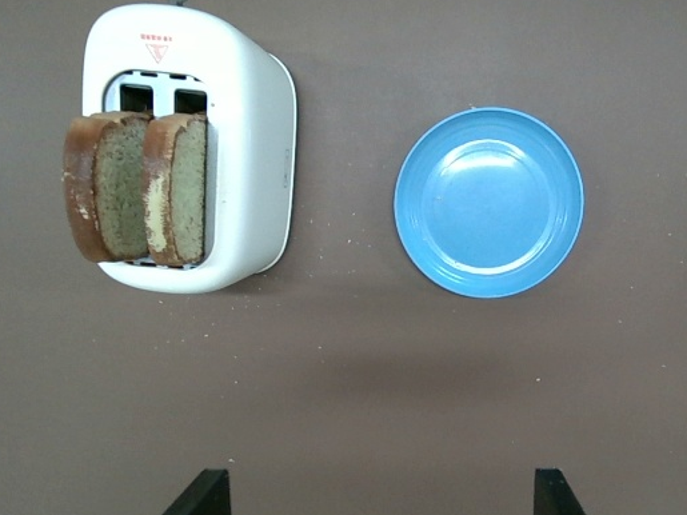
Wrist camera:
In the photo, is the blue plate at pixel 487,192 further right or further left than the bread slice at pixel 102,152?

right

Quick check: is the blue plate at pixel 487,192 too wide for fingers that open to 10 centimetres?

yes

is the bread slice closer to the camera than the blue plate at pixel 487,192 or farther? one word please

closer

